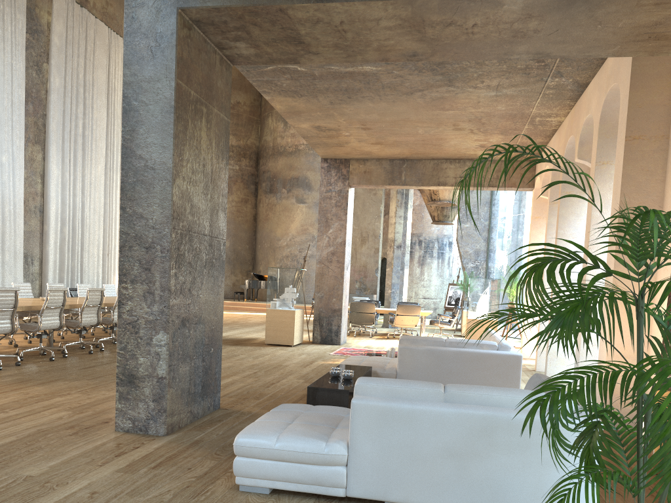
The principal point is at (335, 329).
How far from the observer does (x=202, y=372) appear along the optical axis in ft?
17.0

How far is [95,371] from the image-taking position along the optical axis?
292 inches

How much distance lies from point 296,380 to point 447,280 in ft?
60.7

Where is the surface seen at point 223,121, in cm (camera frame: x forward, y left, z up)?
(527, 103, 190)

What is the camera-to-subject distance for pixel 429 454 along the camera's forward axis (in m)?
3.21

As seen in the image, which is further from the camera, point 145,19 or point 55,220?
point 55,220

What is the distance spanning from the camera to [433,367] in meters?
6.43

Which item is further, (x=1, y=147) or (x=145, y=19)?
(x=1, y=147)

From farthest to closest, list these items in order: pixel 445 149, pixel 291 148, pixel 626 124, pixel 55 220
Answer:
pixel 291 148, pixel 55 220, pixel 445 149, pixel 626 124

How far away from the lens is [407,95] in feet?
25.4

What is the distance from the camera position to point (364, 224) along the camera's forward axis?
18780mm

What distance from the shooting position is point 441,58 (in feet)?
16.4

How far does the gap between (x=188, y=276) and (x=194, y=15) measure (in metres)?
2.00

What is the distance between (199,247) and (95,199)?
14132 millimetres

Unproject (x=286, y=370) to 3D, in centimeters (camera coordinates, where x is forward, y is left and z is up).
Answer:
(829, 71, -59)

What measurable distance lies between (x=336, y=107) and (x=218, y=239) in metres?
4.08

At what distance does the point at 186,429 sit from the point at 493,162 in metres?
8.81

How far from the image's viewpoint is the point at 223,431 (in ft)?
15.7

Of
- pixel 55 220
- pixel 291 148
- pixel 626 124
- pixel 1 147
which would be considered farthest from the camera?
pixel 291 148

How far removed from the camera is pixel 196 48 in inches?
183

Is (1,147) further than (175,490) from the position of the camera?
Yes

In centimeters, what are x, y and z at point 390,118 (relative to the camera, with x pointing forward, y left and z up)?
(886, -85, 324)

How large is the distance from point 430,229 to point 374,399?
2229 cm
